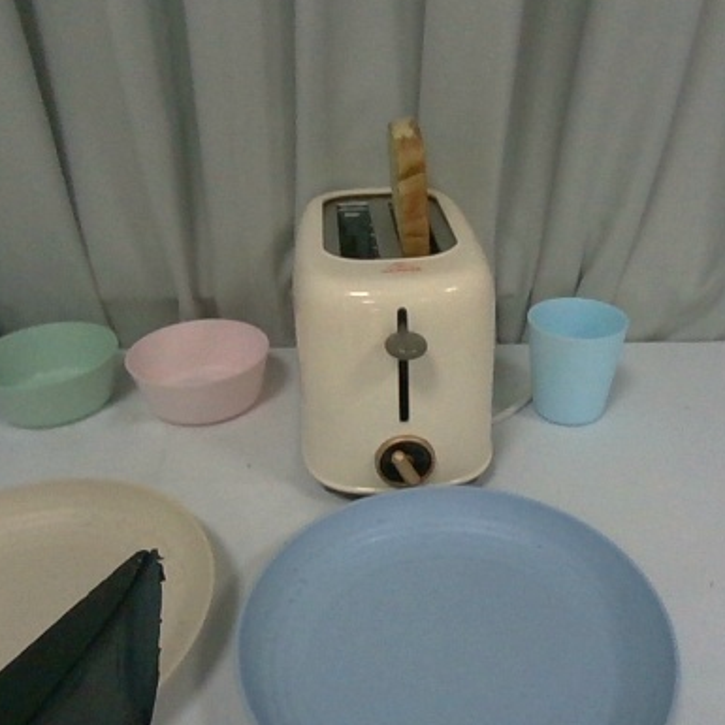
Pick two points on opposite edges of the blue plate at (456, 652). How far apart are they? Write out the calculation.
True size ≈ 22.2 cm
Edges: (240, 658), (676, 658)
Size in pixels = 676 − 240 = 436 px
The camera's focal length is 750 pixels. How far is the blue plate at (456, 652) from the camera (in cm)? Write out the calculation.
Distance from the camera = focal length × true size ÷ size in pixels = 750 × 22.2 ÷ 436 = 38.2 cm
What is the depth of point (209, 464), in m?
0.574
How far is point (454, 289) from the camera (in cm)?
45.8
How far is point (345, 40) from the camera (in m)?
0.571
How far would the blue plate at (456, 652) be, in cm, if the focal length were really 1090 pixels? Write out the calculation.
Distance from the camera = focal length × true size ÷ size in pixels = 1090 × 22.2 ÷ 436 = 55.5 cm
